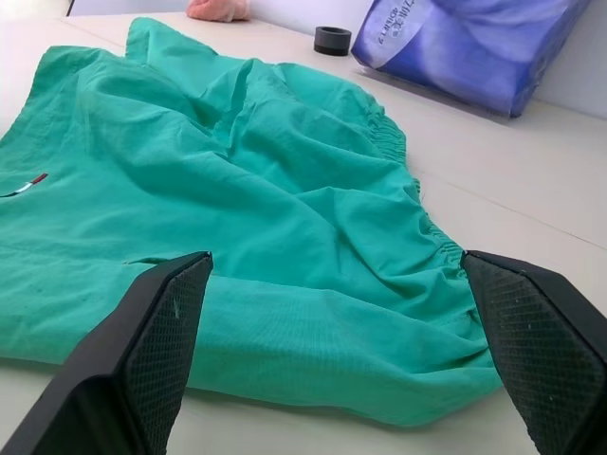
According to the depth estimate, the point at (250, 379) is 13.6 centimeters from the camera.
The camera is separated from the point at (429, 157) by 35.1 centimeters.
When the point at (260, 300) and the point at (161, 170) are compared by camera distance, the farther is the point at (161, 170).
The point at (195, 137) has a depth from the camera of 24.8 centimeters.
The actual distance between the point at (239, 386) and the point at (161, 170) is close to 15.0 centimeters.
